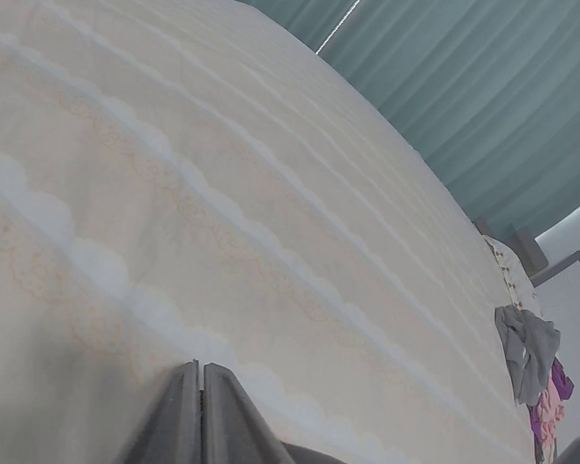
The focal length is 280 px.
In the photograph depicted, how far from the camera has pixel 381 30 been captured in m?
1.13

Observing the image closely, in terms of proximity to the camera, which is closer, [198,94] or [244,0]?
[198,94]

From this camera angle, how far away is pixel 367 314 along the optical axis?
0.20 m

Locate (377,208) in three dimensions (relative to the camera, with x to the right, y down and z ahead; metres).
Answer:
(0.103, -0.027, 0.334)

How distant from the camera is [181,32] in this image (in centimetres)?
27.5

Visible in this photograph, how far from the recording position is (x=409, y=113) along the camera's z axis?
133.5 centimetres

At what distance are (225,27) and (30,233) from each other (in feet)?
1.64

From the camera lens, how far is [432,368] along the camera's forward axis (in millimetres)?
241

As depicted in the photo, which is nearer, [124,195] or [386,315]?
[124,195]

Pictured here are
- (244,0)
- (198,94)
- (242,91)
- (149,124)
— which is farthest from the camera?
(244,0)

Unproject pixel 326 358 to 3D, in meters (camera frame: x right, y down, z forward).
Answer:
(0.022, 0.069, 0.150)

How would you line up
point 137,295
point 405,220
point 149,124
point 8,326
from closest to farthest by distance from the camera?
point 8,326 < point 137,295 < point 149,124 < point 405,220

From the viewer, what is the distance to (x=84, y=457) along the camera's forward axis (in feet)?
0.18

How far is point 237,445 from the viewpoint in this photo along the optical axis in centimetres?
5.5

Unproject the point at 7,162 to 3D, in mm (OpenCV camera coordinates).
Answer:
(-114, -30, 74)

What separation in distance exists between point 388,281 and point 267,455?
0.727ft

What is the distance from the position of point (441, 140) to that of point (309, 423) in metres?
1.58

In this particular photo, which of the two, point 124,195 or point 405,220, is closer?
point 124,195

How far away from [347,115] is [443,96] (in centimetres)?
105.3

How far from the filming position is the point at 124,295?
9.0 cm

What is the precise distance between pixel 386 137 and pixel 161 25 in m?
0.62

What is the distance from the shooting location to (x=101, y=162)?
11.0cm

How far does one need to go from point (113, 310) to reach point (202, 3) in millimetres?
642
